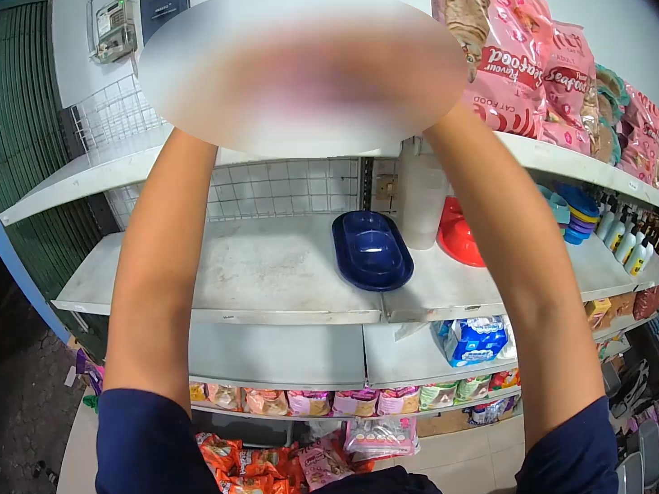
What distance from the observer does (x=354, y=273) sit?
0.523 meters

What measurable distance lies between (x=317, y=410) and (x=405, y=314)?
55.3 cm

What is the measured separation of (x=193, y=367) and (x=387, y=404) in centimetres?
62.8

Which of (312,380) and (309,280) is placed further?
(312,380)

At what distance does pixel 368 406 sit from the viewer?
0.792 metres

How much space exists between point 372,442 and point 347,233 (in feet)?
3.278

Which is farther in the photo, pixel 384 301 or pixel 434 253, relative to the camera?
pixel 434 253

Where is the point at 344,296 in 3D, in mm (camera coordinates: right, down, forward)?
(27, 86, 481)

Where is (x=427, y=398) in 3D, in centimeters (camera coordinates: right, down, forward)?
(34.2, 50.6, 79.6)

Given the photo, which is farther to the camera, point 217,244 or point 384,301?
point 217,244

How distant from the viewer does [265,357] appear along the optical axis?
0.679m

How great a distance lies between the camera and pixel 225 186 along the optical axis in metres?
0.744

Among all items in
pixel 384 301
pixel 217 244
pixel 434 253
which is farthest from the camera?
pixel 217 244

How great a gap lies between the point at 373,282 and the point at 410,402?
553 mm

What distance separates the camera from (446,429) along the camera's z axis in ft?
3.765

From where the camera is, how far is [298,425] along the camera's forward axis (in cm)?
116.4

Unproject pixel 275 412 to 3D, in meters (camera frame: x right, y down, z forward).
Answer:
(-0.174, 0.544, 0.787)

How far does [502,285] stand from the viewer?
20.3 cm

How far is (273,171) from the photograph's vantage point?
0.716 m

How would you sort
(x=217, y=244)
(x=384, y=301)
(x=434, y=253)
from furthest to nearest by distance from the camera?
(x=217, y=244) → (x=434, y=253) → (x=384, y=301)

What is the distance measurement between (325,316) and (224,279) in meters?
0.229

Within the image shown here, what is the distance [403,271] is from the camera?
51.5 centimetres

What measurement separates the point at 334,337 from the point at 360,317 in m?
0.331
